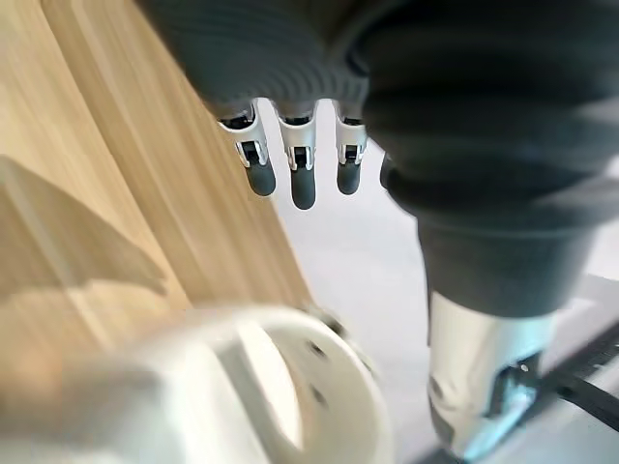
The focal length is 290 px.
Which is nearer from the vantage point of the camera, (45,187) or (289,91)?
(289,91)

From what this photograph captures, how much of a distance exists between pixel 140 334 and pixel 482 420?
0.13m

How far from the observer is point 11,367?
0.354 ft

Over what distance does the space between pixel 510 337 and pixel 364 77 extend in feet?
0.21

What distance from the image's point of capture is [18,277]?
10.9 cm

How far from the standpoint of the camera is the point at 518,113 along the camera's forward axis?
4.5cm

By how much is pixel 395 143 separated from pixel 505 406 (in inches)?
2.95

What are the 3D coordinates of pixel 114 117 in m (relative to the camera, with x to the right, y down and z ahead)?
(-0.090, -0.054, 0.127)

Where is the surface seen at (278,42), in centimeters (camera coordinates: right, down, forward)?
(-0.9, -4.2, 6.1)

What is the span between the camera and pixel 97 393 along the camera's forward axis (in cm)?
11.4

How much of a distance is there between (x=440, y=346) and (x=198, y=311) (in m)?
0.11

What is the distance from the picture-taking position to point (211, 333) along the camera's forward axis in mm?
133

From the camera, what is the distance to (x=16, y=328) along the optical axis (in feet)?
0.36

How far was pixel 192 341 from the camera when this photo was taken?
0.13 metres

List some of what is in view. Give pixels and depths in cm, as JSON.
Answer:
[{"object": "slipper", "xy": [243, 388], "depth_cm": 13.5}]

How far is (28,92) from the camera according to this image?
0.11 meters

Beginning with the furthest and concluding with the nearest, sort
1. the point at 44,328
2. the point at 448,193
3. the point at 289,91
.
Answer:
the point at 44,328, the point at 289,91, the point at 448,193

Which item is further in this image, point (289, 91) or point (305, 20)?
point (289, 91)
